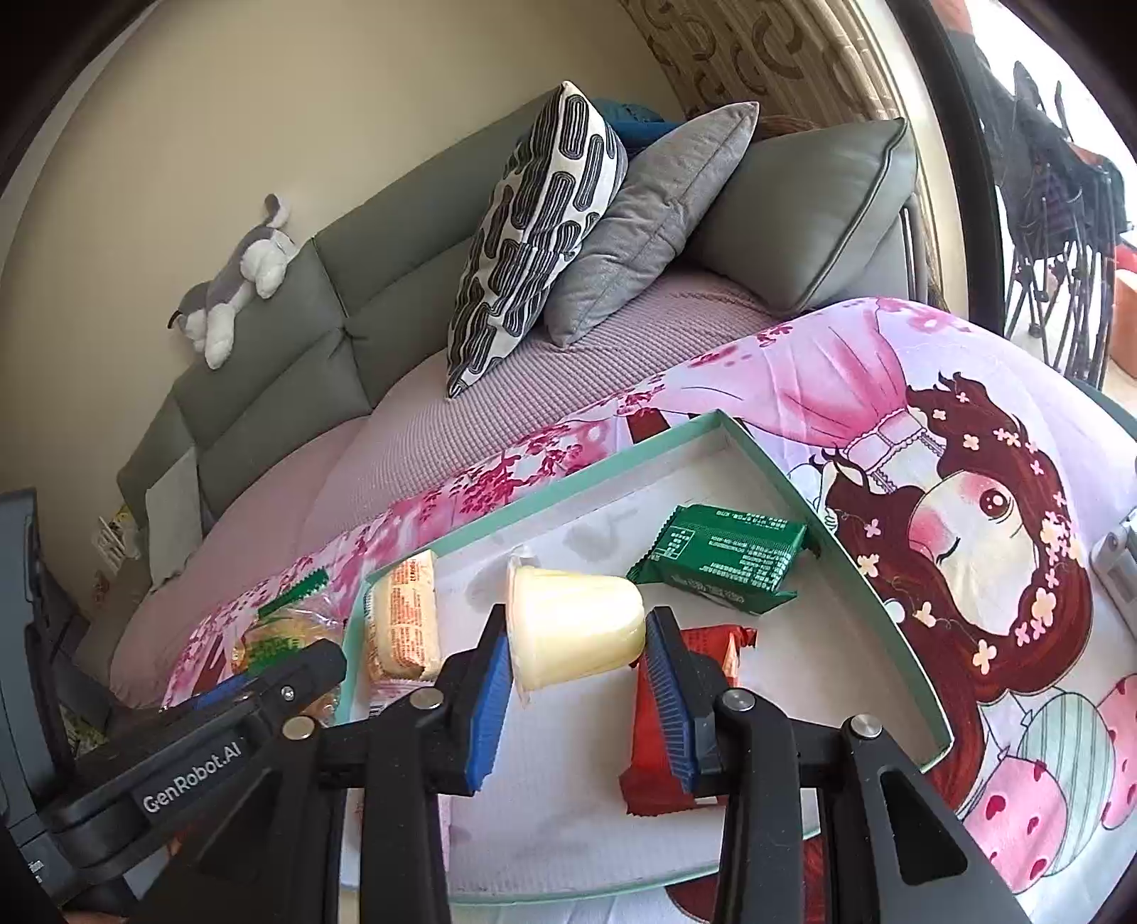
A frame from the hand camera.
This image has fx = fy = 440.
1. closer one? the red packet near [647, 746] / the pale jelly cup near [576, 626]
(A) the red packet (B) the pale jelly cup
(B)
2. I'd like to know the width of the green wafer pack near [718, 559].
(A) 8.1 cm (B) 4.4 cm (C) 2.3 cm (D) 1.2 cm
(B)
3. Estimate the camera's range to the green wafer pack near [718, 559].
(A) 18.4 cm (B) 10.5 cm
(A)
